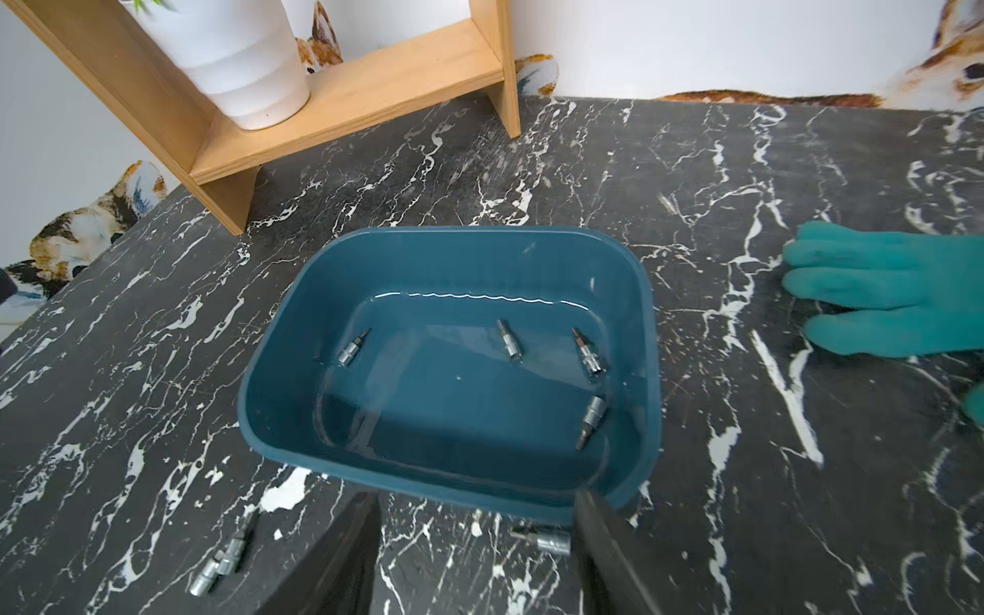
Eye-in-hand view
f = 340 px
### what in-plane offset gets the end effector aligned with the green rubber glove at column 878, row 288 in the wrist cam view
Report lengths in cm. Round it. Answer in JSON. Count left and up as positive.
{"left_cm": -25, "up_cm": 0}

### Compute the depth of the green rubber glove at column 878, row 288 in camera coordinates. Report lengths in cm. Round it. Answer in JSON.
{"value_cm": 22}

